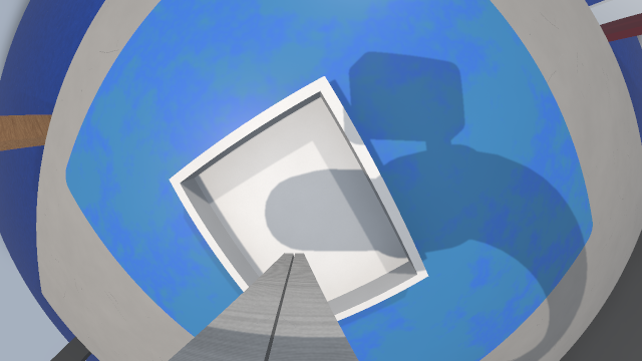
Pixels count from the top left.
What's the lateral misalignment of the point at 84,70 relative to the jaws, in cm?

20.4 centimeters left

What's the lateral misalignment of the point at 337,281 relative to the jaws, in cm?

2.4 centimeters right

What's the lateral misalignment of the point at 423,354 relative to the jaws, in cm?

10.9 centimeters right

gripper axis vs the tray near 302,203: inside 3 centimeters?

yes

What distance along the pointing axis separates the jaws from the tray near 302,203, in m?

approximately 0.037 meters

